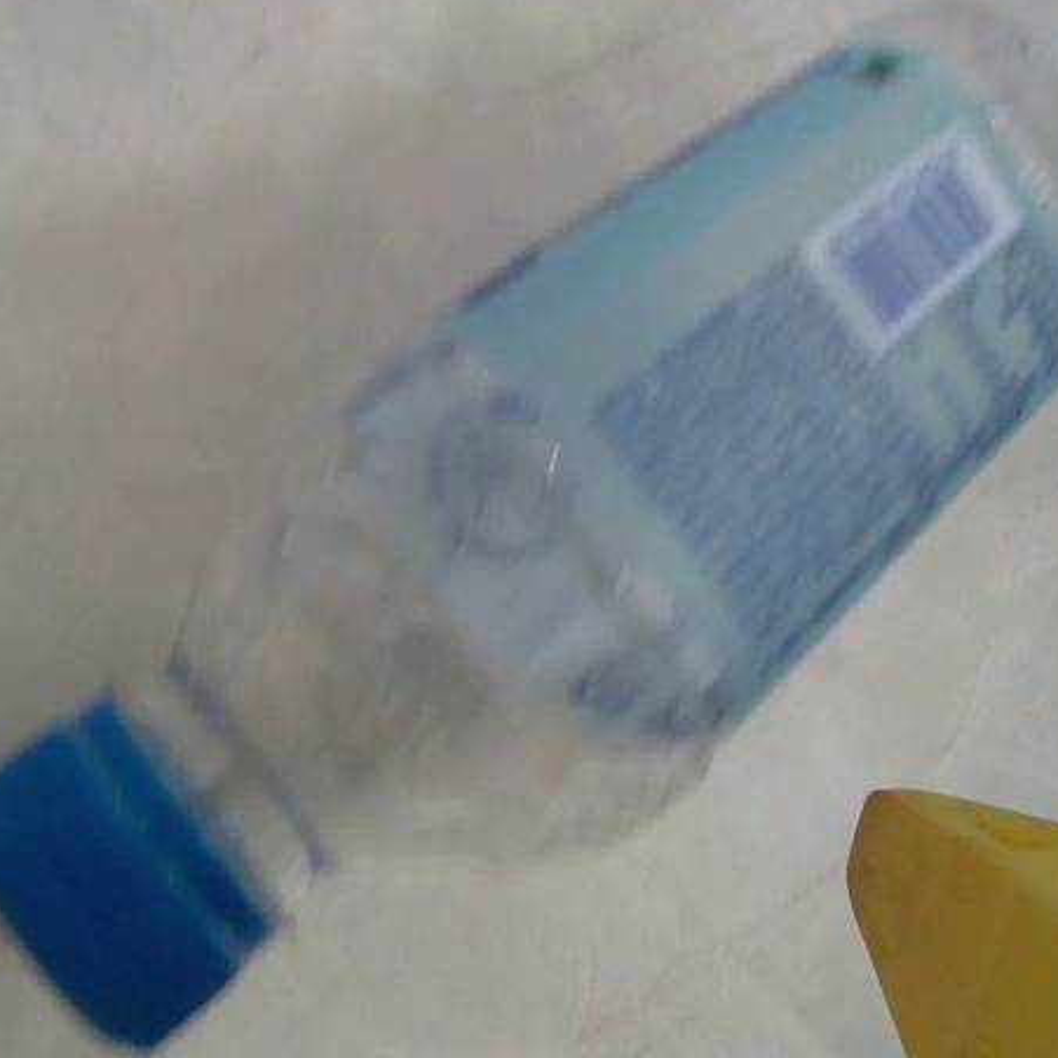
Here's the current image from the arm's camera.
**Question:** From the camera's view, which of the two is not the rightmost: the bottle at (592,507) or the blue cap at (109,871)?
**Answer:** The blue cap.

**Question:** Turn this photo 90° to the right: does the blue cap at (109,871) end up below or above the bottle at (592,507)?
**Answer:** Above.

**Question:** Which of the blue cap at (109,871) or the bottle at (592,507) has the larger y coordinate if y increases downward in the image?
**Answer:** The blue cap.

